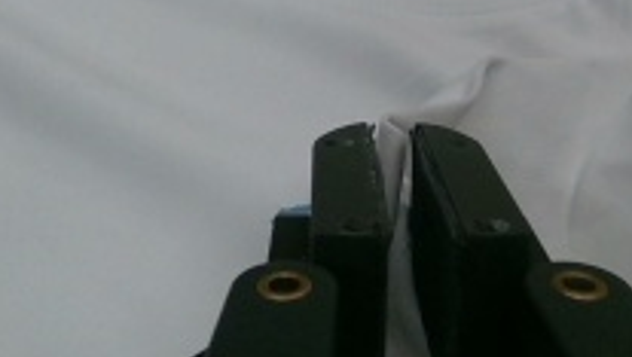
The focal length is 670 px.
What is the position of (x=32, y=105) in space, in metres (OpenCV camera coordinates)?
(-0.064, -0.017, 0.152)

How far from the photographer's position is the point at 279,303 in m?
0.07

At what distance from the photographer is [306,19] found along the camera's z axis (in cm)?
14.5

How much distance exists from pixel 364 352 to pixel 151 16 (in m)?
0.11

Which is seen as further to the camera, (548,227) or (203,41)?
(203,41)

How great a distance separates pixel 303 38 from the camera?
5.54 inches

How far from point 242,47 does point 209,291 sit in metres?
0.06

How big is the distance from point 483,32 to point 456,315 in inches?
3.08

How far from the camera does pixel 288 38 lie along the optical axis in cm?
14.2

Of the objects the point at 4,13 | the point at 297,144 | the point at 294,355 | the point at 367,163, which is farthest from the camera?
the point at 4,13

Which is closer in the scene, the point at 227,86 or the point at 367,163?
the point at 367,163

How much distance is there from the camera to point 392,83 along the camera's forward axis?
12.7 cm

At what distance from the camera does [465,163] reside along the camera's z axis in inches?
3.45

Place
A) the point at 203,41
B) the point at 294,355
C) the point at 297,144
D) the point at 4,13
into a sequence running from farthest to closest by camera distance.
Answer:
1. the point at 4,13
2. the point at 203,41
3. the point at 297,144
4. the point at 294,355

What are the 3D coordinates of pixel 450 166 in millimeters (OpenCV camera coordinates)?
(18, -2, 87)

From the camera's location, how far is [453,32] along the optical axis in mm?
135

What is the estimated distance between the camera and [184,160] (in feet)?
0.41

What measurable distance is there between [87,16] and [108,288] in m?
0.07

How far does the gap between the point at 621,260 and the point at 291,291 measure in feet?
0.19

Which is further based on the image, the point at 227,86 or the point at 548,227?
the point at 227,86

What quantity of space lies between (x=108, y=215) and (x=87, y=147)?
16 millimetres

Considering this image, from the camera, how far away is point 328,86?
130mm

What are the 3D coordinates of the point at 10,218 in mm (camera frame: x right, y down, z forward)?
(-65, 8, 144)
